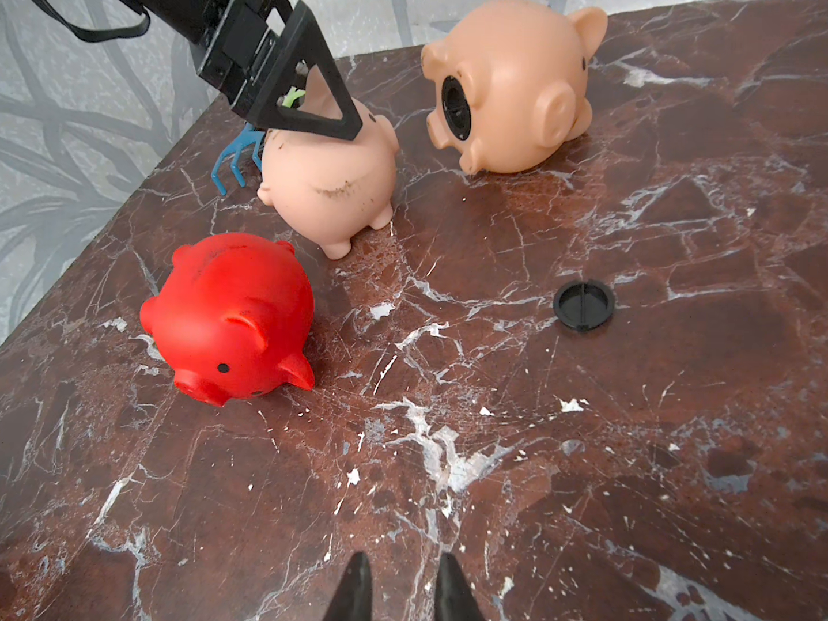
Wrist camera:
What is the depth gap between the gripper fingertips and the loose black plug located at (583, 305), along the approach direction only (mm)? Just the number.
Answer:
175
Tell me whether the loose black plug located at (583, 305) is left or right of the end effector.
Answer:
right
